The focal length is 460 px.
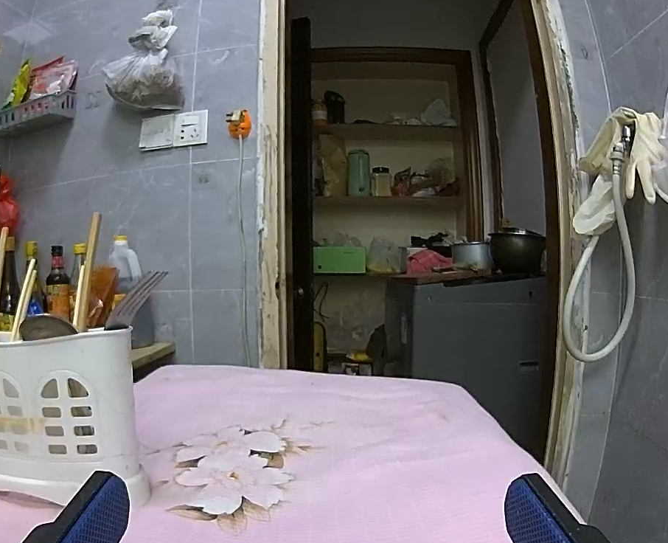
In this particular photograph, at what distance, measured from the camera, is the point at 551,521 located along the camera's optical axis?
0.258ft

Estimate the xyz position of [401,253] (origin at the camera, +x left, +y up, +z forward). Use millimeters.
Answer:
(-328, 92, 2207)

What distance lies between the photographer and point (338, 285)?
2.30 metres

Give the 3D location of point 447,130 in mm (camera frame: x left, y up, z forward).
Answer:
(-589, 742, 2241)

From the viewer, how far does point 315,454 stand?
381 mm

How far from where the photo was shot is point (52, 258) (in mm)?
961

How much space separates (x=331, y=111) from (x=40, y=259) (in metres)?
1.66

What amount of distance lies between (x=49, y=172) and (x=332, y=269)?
1.37 m

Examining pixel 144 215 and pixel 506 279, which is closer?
pixel 144 215

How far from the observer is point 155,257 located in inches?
39.47

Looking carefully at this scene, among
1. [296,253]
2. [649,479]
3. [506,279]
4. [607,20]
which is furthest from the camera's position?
[296,253]

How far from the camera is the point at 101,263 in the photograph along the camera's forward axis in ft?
3.30

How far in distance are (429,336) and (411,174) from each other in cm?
119.4

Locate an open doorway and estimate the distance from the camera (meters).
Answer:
(405, 147), 2.326 meters

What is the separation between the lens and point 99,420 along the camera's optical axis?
0.27 m

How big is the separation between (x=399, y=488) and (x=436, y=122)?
2195mm

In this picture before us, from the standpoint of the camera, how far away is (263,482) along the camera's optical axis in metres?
0.32

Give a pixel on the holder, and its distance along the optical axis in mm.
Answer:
(43, 405), 253 mm

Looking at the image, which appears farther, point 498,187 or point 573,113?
point 498,187
